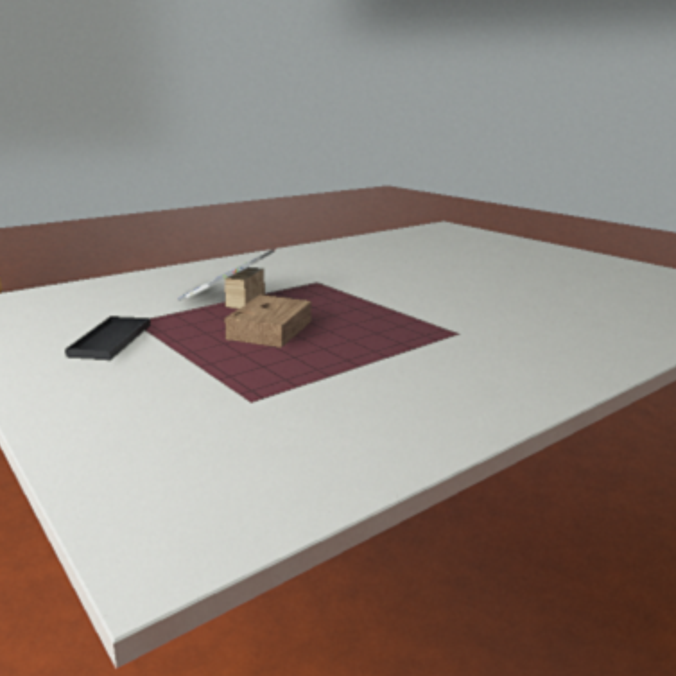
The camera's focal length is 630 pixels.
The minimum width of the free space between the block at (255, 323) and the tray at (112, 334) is 5.9 in.
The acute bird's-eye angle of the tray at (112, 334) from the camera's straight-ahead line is 6 degrees.
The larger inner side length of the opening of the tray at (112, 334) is 6.0 in.
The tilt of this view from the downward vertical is 69 degrees.
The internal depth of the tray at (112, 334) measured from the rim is 0.5 in.
